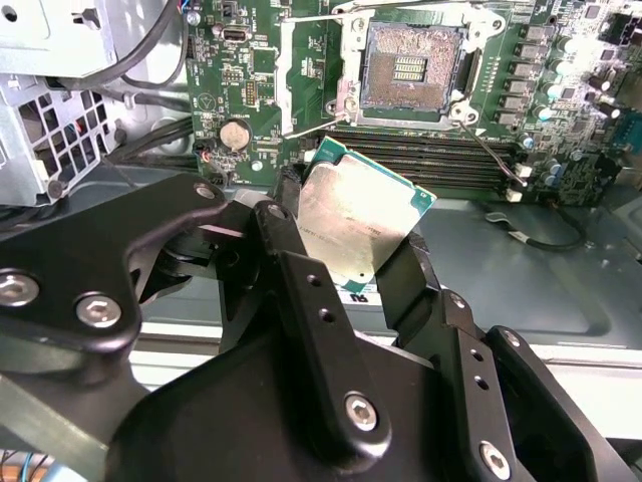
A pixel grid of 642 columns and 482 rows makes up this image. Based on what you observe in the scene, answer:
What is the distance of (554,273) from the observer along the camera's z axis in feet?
0.798

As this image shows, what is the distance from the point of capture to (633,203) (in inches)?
9.67

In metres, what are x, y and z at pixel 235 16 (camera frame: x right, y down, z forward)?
(-0.050, -0.132, 0.236)

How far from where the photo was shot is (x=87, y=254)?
7.3cm

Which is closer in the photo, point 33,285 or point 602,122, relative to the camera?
point 33,285

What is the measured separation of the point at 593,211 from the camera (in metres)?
0.291

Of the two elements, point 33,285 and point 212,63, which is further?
point 212,63

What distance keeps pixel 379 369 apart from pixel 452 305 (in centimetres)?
4.2

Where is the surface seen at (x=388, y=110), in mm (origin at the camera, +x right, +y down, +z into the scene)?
(46, -84, 264)

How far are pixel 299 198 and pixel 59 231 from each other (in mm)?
77

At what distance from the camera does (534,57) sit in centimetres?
24.2

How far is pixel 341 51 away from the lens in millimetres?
239

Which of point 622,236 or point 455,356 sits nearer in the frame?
point 455,356

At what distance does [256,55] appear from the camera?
248 mm

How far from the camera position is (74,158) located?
0.804ft

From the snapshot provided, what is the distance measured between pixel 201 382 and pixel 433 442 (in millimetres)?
44

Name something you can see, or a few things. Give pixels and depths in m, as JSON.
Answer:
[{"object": "green circuit board", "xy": [242, 90], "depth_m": 0.261}, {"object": "small flat square silver-topped cpu", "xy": [353, 215], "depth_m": 0.144}]
